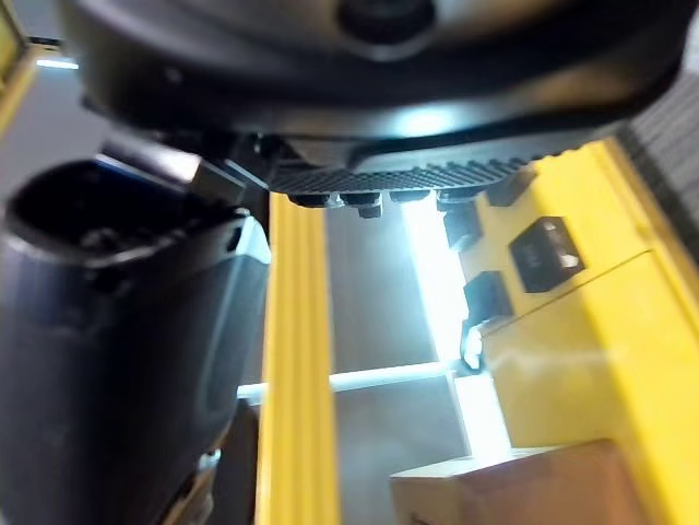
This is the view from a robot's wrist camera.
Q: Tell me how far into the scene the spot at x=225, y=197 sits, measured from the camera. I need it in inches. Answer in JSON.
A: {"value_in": 2.7}
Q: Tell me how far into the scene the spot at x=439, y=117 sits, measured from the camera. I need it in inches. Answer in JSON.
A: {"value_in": 2.1}
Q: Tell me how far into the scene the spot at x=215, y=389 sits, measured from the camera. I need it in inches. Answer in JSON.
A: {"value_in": 3.0}
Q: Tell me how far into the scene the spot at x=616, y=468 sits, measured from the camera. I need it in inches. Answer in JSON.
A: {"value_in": 19.7}
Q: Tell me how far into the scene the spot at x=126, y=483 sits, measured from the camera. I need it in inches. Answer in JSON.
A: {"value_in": 2.3}
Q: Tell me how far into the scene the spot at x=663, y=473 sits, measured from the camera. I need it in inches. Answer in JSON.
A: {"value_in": 19.0}
